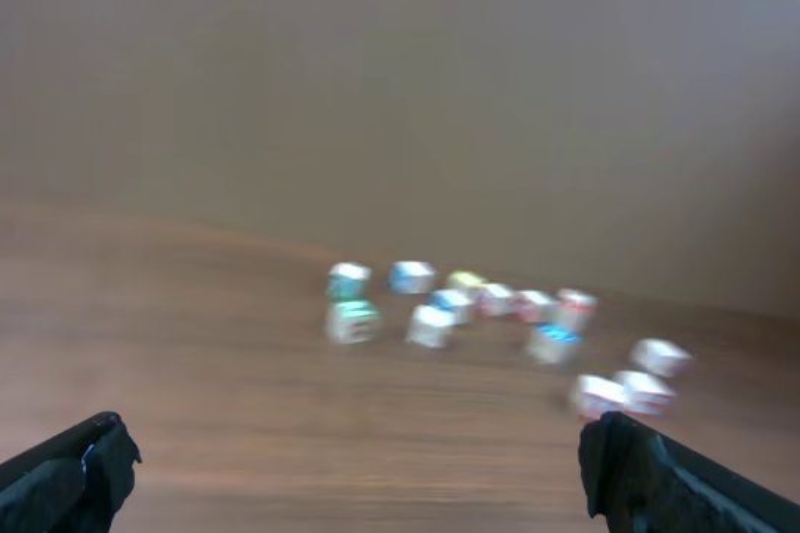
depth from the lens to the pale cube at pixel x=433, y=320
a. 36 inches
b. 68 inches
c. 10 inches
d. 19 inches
d
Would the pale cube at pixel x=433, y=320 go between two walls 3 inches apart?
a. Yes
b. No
a
